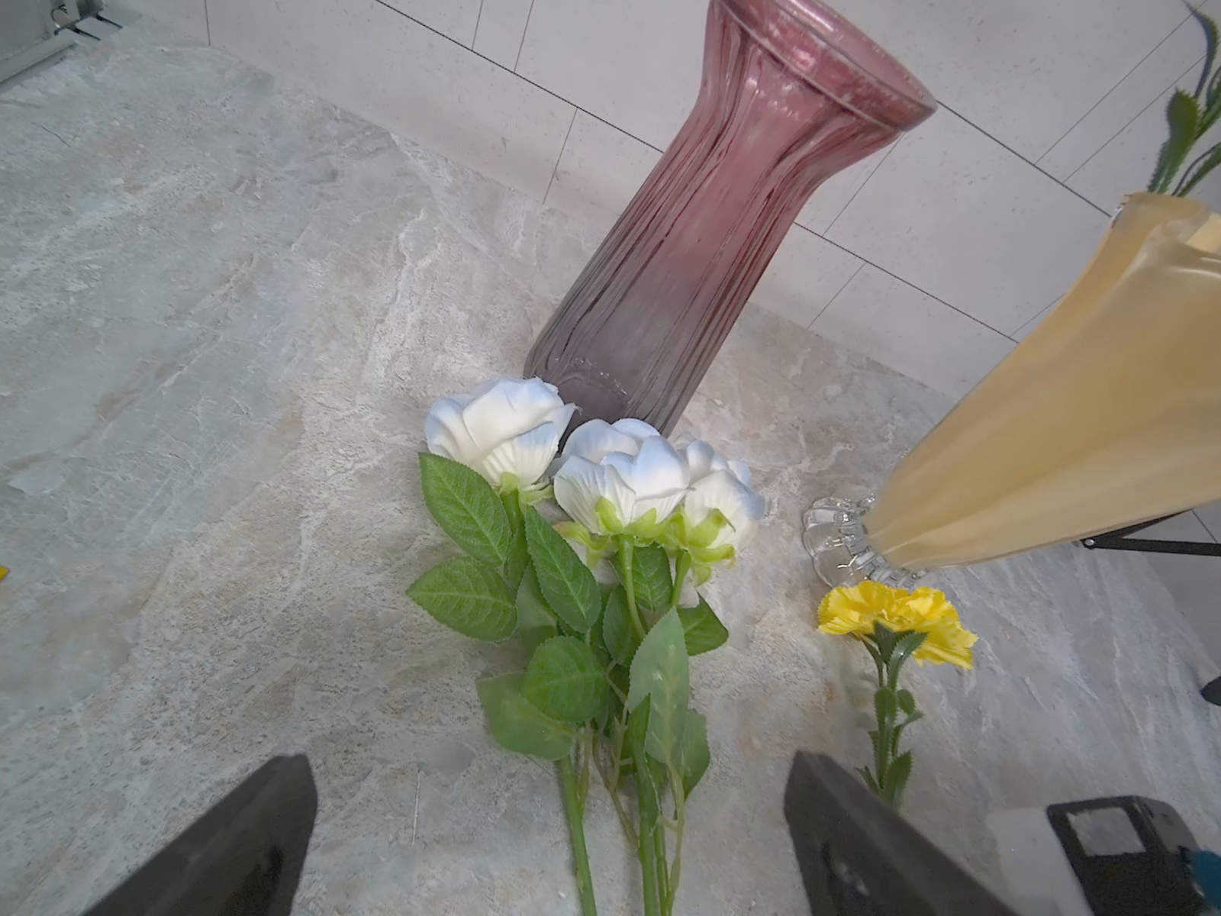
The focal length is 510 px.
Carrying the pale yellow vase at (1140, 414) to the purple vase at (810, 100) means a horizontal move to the left in the frame.
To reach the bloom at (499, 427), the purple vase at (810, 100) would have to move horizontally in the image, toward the left.
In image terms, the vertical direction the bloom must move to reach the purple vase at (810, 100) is up.
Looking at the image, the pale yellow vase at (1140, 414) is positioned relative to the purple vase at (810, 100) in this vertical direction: down.
